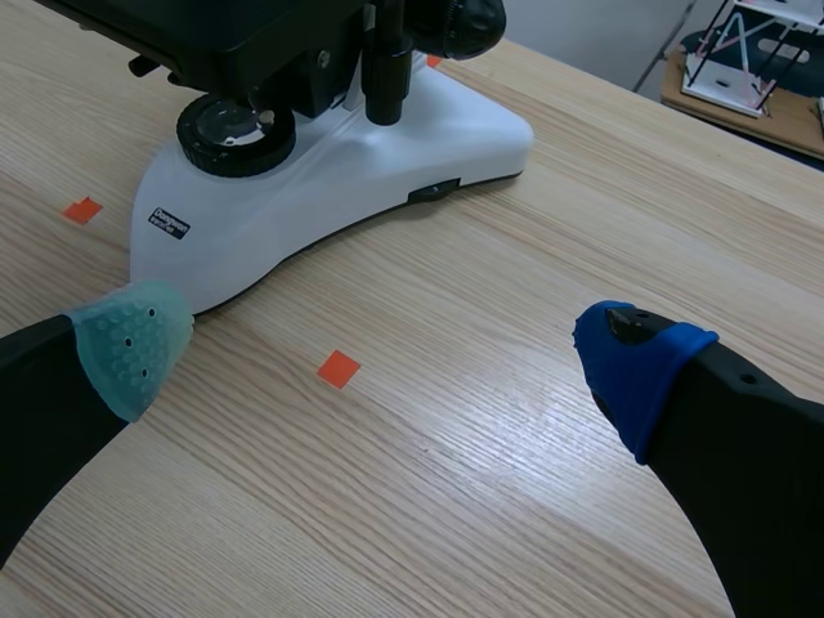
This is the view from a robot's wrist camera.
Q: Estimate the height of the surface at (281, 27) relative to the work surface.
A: 175 mm
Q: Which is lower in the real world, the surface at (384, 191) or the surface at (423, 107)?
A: the surface at (384, 191)
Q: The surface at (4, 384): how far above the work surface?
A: 205 mm
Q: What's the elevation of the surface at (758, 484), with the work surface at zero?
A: 213 mm
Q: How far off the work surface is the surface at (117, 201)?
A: 0 mm
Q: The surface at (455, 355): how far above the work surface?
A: 0 mm
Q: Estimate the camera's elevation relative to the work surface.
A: 280 mm
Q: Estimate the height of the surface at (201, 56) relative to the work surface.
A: 176 mm
